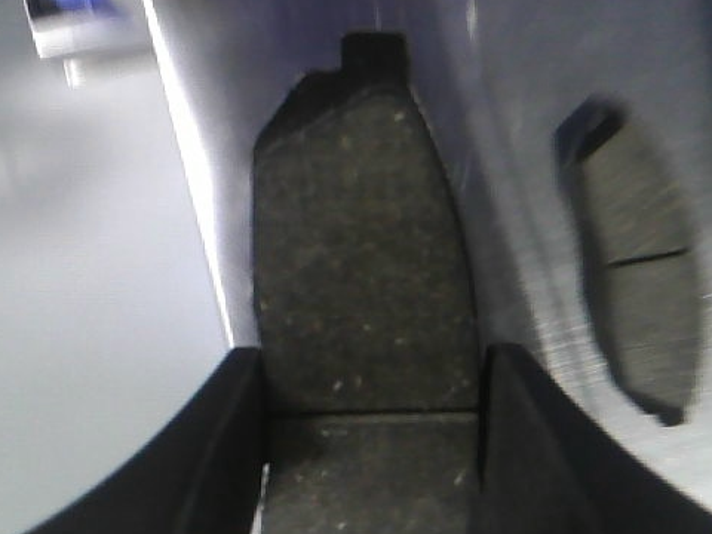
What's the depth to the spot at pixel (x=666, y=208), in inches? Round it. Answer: Around 11in.
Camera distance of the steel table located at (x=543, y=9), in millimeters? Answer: Around 283mm.
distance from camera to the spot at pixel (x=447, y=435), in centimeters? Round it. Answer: Around 11cm.
